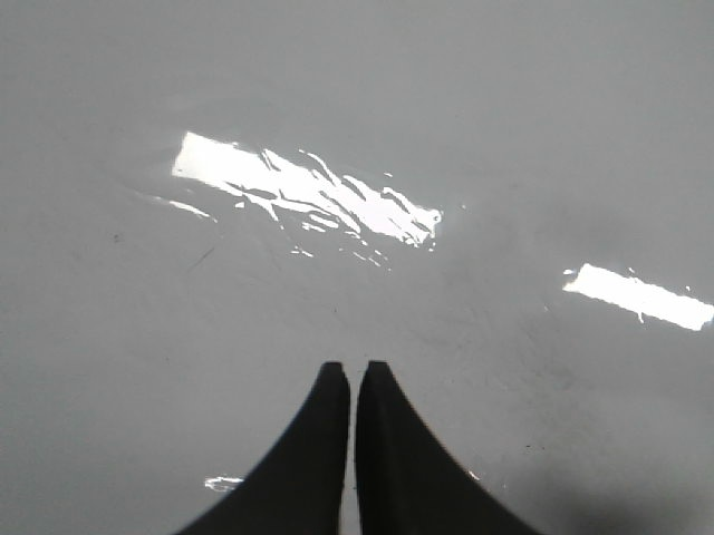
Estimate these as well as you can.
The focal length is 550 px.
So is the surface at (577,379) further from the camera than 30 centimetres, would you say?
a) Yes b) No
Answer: a)
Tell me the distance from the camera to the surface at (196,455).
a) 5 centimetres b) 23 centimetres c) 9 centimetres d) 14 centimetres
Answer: b)
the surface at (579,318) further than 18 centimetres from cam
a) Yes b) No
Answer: a)
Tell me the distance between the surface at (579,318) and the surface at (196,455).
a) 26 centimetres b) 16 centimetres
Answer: a)
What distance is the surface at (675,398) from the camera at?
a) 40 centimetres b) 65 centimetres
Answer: a)
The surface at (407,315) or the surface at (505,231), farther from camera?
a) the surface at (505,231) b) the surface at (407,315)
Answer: a)
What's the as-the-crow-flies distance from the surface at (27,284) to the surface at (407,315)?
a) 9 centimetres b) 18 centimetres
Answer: b)
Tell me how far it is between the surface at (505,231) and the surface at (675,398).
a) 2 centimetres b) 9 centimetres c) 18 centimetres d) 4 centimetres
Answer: c)
